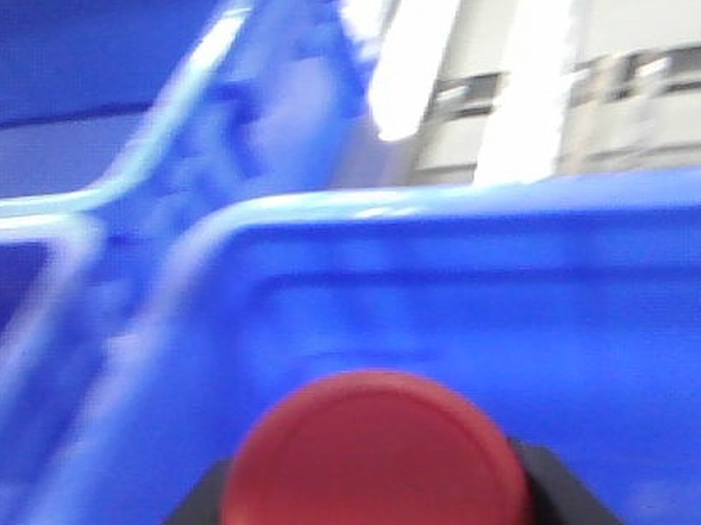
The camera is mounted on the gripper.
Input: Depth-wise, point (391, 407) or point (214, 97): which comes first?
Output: Point (391, 407).
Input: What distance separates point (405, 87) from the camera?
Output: 24.8 inches.
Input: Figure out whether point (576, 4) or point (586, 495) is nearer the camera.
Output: Point (586, 495).
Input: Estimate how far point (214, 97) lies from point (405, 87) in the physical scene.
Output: 9.2 inches.
